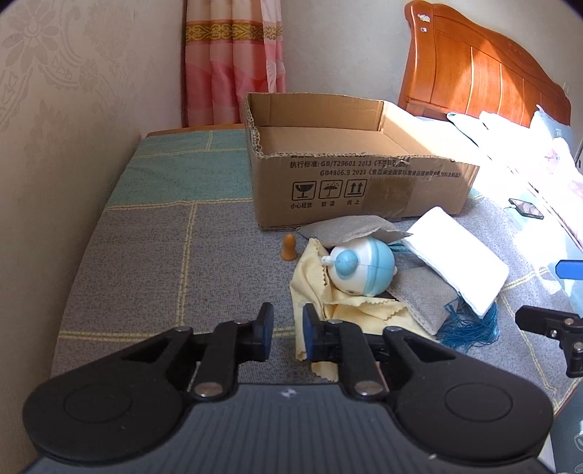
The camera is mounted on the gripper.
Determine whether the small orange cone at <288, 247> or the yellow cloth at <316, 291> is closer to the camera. The yellow cloth
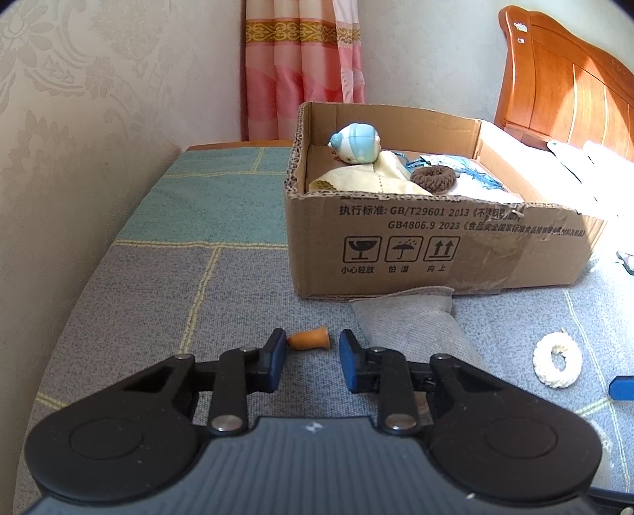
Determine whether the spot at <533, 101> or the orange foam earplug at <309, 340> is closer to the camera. The orange foam earplug at <309, 340>
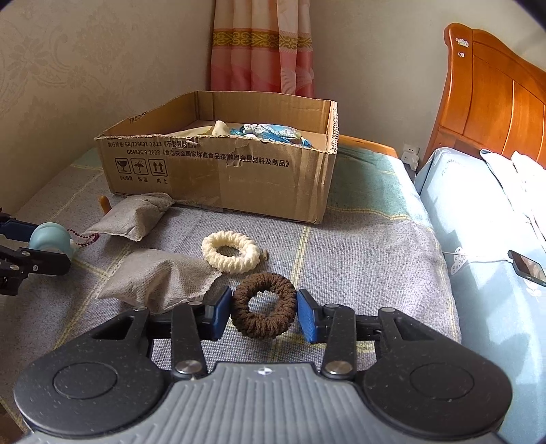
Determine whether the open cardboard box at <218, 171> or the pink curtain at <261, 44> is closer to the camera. The open cardboard box
